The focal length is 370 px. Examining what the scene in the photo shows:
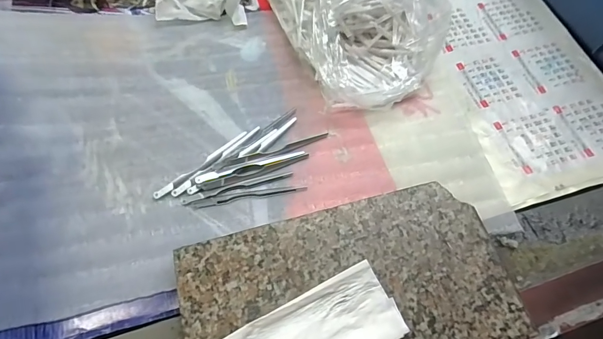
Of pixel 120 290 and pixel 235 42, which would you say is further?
pixel 235 42

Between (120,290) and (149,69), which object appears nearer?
(120,290)

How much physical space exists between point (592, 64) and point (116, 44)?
20.84 inches

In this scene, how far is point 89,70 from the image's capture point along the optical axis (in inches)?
15.10

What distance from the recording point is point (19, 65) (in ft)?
1.173

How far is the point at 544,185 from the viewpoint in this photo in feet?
1.168

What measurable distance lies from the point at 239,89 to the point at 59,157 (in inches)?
7.22

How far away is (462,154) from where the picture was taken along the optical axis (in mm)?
370

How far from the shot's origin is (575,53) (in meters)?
0.434

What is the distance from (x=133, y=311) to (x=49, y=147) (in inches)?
7.07

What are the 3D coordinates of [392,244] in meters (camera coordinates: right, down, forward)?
(0.071, 0.059, 0.296)

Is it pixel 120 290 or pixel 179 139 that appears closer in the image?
pixel 120 290

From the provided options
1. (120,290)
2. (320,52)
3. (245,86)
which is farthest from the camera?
(245,86)

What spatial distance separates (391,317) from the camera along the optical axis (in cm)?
26.4

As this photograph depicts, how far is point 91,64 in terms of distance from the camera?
386mm

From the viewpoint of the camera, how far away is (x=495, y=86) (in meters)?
0.411

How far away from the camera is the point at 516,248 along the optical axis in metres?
0.331

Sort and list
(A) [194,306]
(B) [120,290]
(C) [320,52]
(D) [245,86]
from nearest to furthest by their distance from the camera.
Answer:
(A) [194,306], (B) [120,290], (C) [320,52], (D) [245,86]

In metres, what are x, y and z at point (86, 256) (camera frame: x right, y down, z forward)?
(-0.180, 0.073, 0.310)

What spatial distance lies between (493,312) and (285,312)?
15.2 centimetres

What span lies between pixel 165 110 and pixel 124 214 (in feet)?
0.370

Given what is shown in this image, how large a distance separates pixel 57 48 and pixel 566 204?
521 mm

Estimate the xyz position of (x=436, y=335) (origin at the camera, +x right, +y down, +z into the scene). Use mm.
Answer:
(95, 117, 268)
